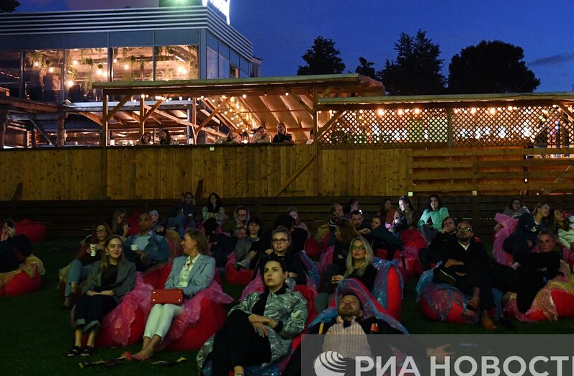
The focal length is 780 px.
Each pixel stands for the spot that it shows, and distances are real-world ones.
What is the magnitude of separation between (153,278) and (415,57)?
62.1 meters

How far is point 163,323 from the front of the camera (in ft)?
24.5

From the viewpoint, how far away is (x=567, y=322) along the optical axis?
8.39m

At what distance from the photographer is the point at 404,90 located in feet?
216

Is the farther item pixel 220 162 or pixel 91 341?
pixel 220 162

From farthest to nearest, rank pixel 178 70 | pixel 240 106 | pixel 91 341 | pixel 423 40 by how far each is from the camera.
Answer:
pixel 423 40, pixel 178 70, pixel 240 106, pixel 91 341

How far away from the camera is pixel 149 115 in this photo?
23522 millimetres

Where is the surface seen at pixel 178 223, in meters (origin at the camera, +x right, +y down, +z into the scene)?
(-2.01, 0.66, 14.50)

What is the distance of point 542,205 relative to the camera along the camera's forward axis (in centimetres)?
1002

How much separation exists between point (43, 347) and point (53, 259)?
284 inches

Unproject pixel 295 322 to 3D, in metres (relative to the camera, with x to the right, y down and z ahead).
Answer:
(0.07, 1.08, 6.27)

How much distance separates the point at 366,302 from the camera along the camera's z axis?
6.23 metres

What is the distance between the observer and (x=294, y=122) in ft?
83.4

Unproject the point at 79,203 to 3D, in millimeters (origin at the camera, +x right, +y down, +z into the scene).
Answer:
(-5097, 366, 19226)

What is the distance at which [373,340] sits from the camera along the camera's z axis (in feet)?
19.2

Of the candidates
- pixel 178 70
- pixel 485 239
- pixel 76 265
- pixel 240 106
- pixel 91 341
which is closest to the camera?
pixel 91 341

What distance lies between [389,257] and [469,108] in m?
10.9

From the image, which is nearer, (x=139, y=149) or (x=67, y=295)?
(x=67, y=295)

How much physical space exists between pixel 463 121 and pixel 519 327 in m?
12.7

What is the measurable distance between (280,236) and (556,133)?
1528 cm

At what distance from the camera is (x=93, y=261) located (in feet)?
30.2

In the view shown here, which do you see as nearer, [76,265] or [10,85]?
[76,265]

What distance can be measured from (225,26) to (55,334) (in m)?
24.8
